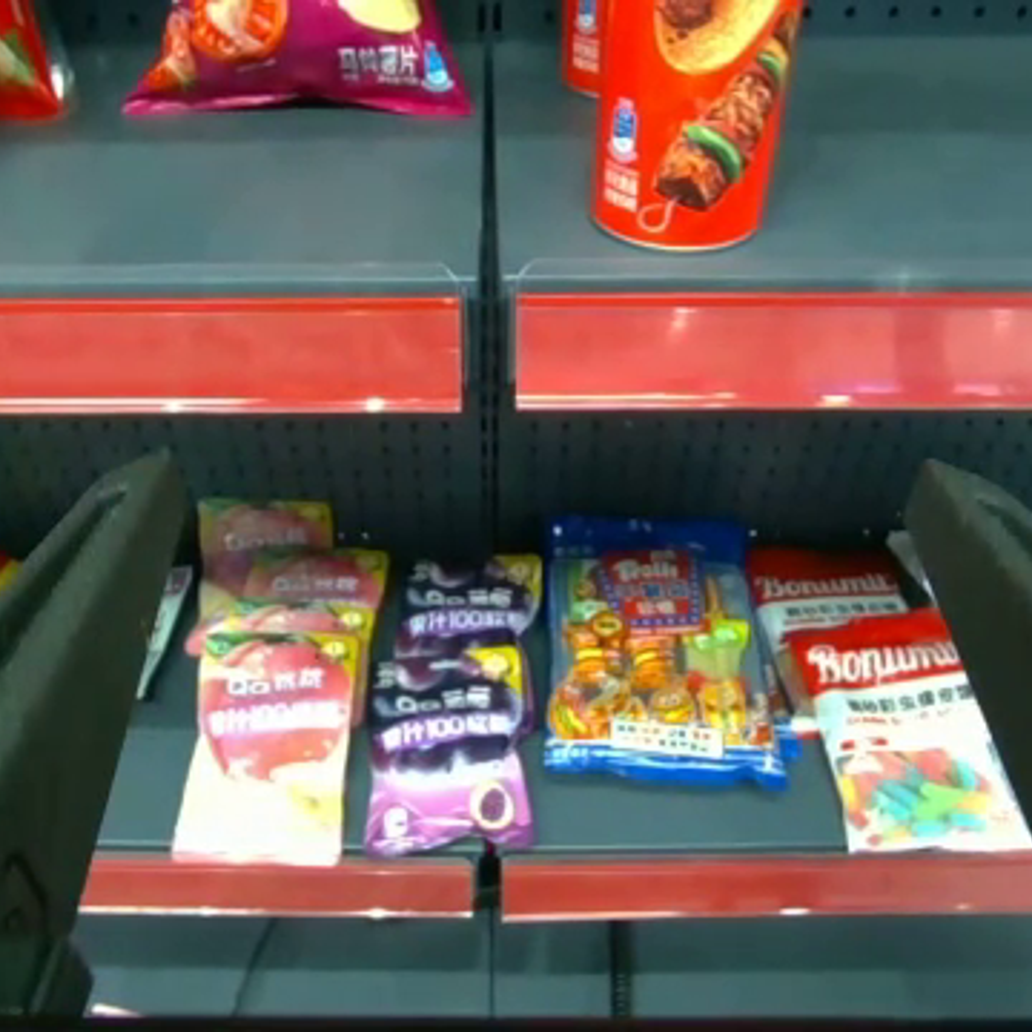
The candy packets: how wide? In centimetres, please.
Approx. 15.4 centimetres
